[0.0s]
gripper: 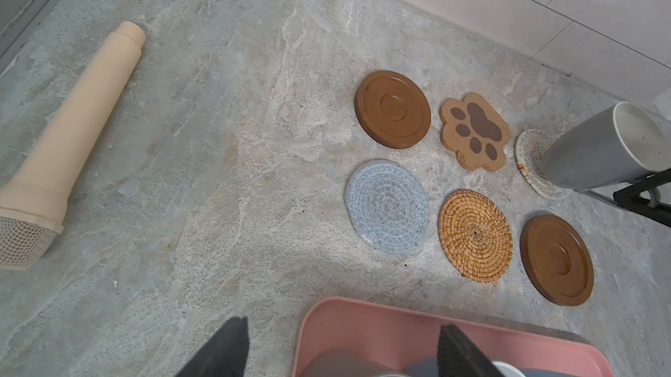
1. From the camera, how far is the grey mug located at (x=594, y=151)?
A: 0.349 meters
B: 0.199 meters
A
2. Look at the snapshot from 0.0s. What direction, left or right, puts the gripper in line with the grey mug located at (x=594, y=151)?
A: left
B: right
B
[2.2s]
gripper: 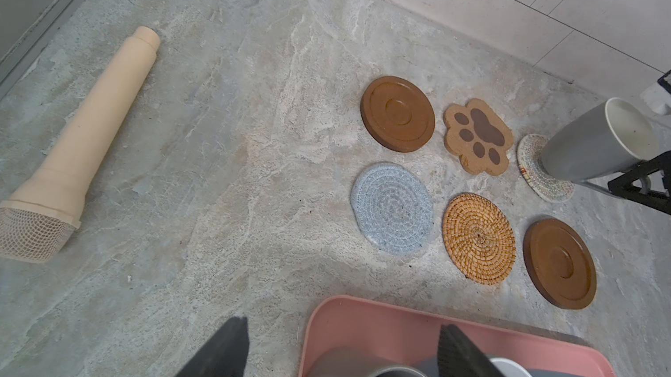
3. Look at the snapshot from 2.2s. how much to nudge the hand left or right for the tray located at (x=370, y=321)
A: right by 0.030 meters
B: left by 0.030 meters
A
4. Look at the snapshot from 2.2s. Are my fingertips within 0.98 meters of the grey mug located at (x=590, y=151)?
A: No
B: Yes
B
